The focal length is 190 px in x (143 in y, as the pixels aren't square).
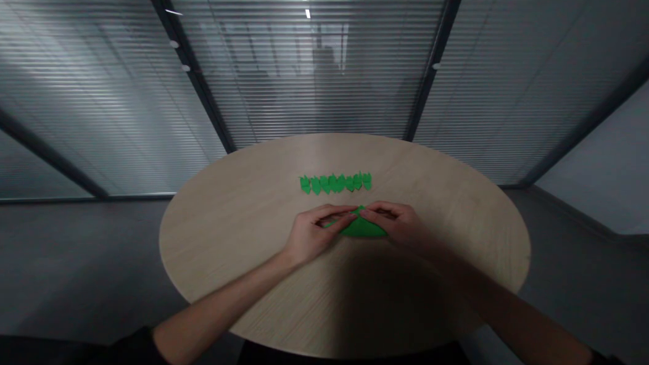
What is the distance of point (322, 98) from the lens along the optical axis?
1875mm

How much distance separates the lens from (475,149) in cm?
126.7

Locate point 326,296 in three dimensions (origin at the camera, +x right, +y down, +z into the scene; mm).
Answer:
(4, 220, 301)

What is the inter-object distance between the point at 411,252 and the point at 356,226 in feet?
0.394

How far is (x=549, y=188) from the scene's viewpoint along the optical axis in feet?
4.723

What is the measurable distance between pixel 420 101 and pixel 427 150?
0.499 meters

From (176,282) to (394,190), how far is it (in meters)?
0.485

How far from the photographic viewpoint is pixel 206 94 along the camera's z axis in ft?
3.109

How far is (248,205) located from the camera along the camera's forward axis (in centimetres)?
46.6

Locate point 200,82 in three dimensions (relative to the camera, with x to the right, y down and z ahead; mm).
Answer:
(-587, -629, 885)

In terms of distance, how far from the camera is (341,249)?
357 millimetres

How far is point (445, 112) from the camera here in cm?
103.1

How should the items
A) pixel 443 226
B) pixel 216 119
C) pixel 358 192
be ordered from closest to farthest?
pixel 443 226
pixel 358 192
pixel 216 119

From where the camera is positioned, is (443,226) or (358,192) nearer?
(443,226)

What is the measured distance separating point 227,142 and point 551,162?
89.65 inches

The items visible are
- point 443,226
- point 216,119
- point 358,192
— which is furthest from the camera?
point 216,119

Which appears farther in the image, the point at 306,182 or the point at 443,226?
the point at 306,182

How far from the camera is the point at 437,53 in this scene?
777 mm

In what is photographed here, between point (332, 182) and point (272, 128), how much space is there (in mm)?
1403

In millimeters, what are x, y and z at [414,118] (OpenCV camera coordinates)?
(505, -479, 1032)

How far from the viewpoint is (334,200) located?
48.3 centimetres

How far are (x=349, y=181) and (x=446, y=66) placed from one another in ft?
3.094
